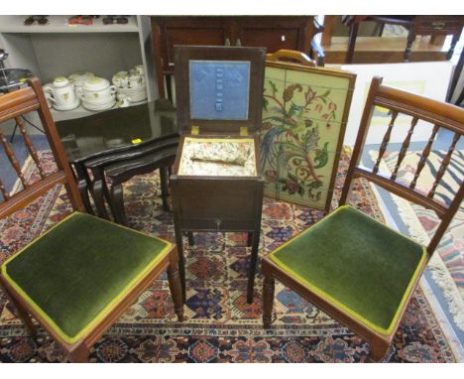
Prompt: How wide must the gripper open to fit around the white teapot located at (61, 94)? (in metres)
Response: 0.19 m

Prompt: Which is the more distant of the dark wood side table located at (114, 143) and the white teapot located at (61, 94)?
Response: the white teapot

Prompt: What's the z-distance of the embroidered folding screen from the camera? (in metres)
Response: 2.35 m

Prompt: Depth reading at the green velvet cushion located at (355, 266)? (in metres)
Response: 1.86 m

Prompt: How big is the green velvet cushion located at (355, 266) along its longest side? (in metres)
Response: 0.43 m

